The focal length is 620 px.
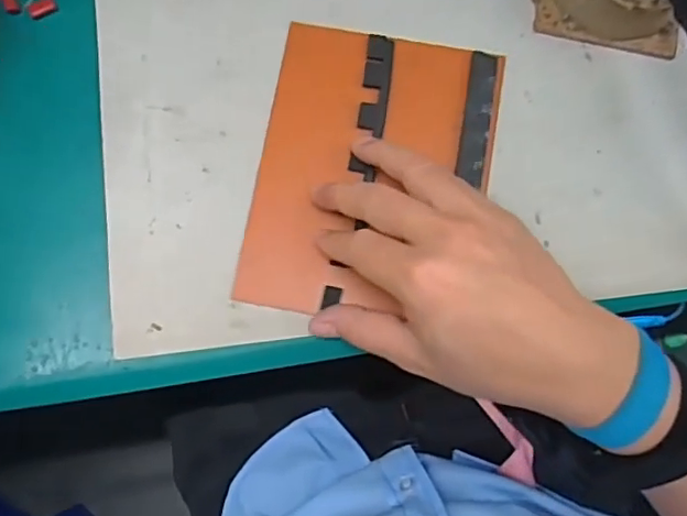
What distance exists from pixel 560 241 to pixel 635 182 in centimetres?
5.6

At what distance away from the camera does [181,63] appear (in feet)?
1.21

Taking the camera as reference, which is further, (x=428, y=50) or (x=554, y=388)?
(x=428, y=50)

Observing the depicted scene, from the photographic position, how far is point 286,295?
0.34 metres

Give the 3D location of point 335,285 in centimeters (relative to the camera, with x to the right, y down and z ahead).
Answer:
(-0.5, 1.5, 34.4)

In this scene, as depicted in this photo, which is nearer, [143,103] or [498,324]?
[498,324]

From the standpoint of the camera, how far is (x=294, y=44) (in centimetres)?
36.7

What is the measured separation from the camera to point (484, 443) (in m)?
0.49

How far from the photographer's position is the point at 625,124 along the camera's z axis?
35.7 cm

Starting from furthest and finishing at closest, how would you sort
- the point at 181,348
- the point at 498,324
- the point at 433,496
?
the point at 433,496, the point at 181,348, the point at 498,324

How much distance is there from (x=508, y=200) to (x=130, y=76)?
23.6 centimetres

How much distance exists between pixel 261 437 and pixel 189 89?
0.30 metres

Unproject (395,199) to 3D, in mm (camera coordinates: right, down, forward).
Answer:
(25, -28, 295)

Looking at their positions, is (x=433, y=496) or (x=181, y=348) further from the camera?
(x=433, y=496)

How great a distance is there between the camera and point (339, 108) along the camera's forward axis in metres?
0.36

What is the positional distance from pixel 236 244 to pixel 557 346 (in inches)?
7.05

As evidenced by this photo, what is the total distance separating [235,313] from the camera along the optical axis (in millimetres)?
342

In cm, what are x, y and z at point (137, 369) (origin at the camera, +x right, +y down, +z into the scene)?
(-11.2, 6.0, 33.6)

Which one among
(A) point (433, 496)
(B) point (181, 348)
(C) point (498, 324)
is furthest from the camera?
(A) point (433, 496)

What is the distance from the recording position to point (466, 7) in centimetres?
37.1

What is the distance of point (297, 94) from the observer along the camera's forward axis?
1.187ft

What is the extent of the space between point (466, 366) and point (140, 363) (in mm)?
175

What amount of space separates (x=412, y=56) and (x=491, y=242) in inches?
5.67
